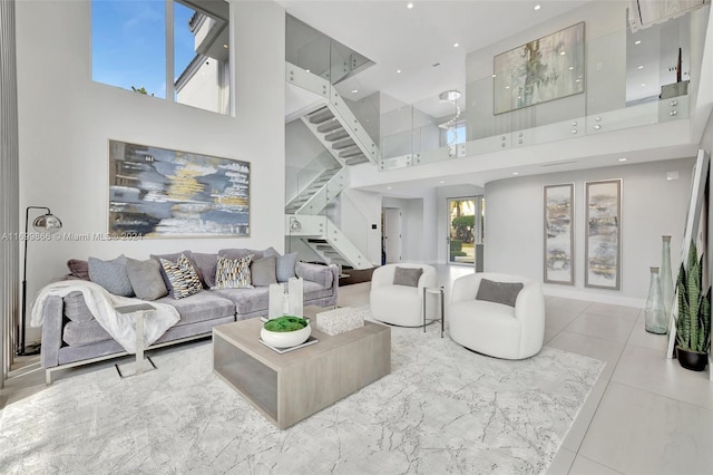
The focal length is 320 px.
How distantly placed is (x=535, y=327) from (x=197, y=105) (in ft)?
17.1

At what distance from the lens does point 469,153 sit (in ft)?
19.6

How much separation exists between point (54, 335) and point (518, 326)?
3.94m

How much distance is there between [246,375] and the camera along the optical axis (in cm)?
254

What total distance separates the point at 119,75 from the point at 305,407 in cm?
461

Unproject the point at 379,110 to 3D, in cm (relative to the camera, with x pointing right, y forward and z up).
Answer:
(61, 841, 336)

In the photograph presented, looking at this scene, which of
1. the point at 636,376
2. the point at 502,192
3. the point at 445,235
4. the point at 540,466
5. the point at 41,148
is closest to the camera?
the point at 540,466

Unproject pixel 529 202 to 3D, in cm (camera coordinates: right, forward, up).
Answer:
(346, 632, 70)

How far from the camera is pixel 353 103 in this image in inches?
326

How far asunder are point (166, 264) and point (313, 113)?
17.0 ft

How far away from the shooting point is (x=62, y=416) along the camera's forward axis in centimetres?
211

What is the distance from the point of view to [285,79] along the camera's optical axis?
5.95 m

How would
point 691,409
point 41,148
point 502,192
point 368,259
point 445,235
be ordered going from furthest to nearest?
point 445,235, point 368,259, point 502,192, point 41,148, point 691,409

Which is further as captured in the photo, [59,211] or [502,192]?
[502,192]

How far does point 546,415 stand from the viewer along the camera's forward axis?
2.13 metres

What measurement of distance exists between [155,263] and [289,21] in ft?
18.5

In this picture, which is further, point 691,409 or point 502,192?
point 502,192

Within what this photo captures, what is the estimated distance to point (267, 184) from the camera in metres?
5.41

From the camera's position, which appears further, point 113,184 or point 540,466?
point 113,184

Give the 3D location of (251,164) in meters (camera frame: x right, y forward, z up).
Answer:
(-1.72, 5.18, 1.19)

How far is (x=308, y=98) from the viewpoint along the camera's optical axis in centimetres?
676

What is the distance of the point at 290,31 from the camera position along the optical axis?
6.59 metres

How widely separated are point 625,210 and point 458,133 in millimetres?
3113
